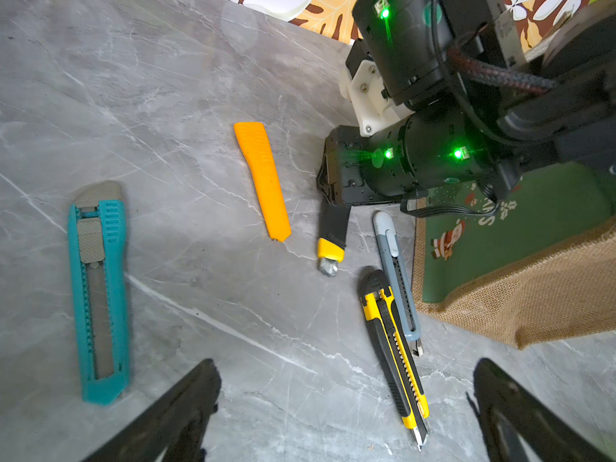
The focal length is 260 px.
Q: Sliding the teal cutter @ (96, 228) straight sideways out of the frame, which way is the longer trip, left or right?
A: Right.
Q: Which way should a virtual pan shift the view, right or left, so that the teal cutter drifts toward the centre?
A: Left.
